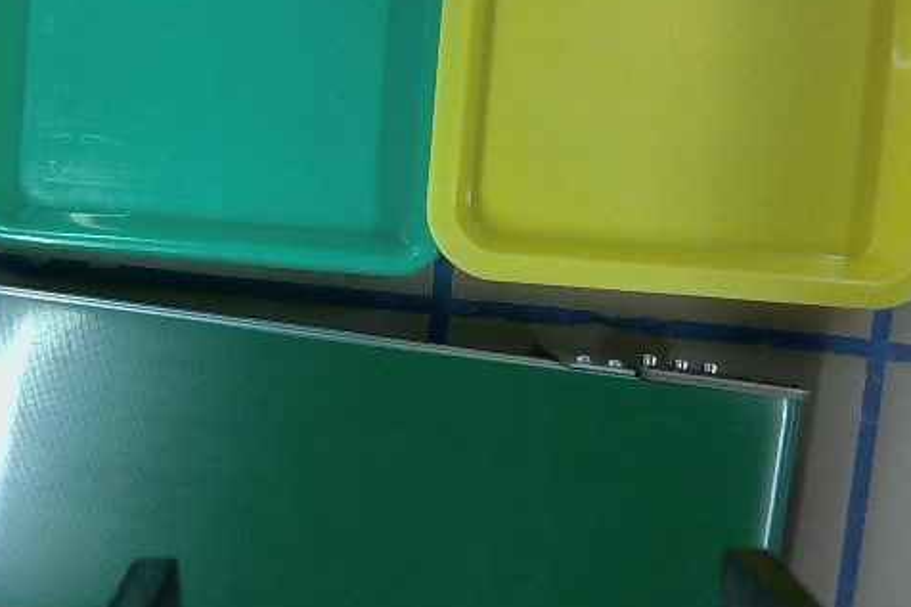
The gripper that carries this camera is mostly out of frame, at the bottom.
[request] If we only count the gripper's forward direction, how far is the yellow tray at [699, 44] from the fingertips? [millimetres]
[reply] roughly 325 mm
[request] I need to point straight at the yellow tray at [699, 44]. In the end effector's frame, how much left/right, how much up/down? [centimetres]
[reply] 15.8 cm right, then 14.0 cm up
